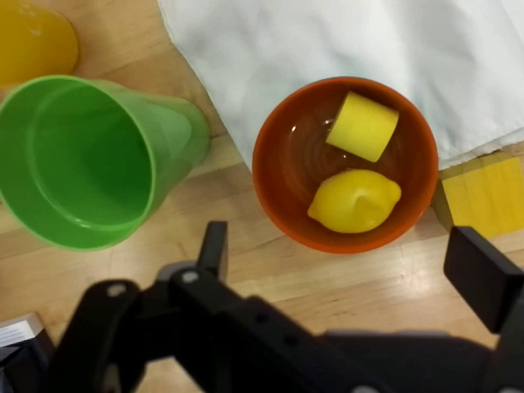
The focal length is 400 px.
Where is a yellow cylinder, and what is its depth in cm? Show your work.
Location: (366, 120)
Opposite edges: (337, 116), (390, 139)
Apparent size = sqrt((390 - 337)**2 + (139 - 116)**2) = 58 px
True size ~ 3.6 cm
Depth = focal length * true size / apparent size = 400 * 3.6 / 58 = 24.8 cm
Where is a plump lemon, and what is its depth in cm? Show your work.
Location: (356, 197)
Opposite edges: (321, 184), (387, 217)
Apparent size = sqrt((387 - 321)**2 + (217 - 184)**2) = 74 px
True size ~ 5.0 cm
Depth = focal length * true size / apparent size = 400 * 5.0 / 74 = 27.0 cm
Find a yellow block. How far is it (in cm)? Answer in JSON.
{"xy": [480, 198], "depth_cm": 27.2}
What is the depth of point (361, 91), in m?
0.257
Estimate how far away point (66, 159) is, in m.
0.247
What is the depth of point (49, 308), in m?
0.405
